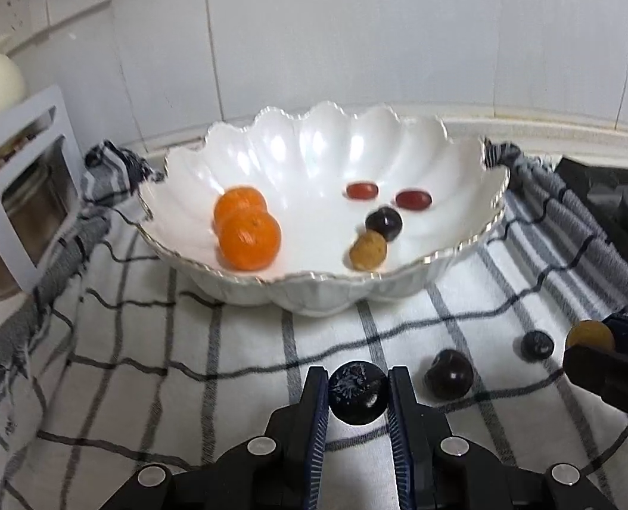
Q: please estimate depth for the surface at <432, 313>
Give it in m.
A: Close to 0.23 m.
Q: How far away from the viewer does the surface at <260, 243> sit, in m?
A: Roughly 0.26 m.
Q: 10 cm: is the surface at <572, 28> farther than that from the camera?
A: yes
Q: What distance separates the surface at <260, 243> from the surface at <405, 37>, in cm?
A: My estimate is 29 cm.
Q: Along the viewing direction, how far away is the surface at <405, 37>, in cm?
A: Depth: 36 cm.
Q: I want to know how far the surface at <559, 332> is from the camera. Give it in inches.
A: Somewhere near 8 in.
